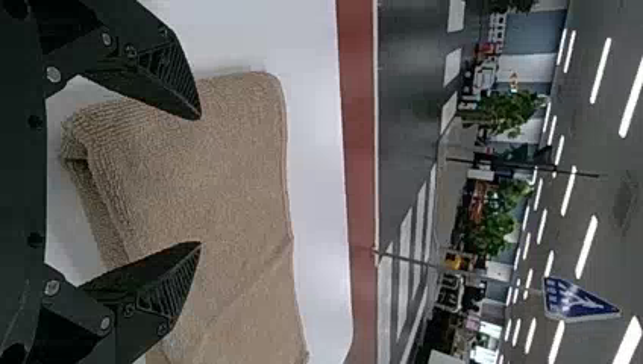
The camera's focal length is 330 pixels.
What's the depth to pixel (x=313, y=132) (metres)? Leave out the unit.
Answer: 0.43
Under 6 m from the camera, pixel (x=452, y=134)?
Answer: No
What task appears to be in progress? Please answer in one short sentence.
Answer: The gripper appears to be handling or folding a cloth item.
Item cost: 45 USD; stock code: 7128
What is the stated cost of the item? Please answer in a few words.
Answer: 45 USD
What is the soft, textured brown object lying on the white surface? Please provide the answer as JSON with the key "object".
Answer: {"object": "towel"}
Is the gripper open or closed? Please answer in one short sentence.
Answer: The gripper is open.
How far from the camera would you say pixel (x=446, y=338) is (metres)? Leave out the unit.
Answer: 8.57
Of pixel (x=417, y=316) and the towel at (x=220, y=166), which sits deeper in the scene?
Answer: pixel (x=417, y=316)
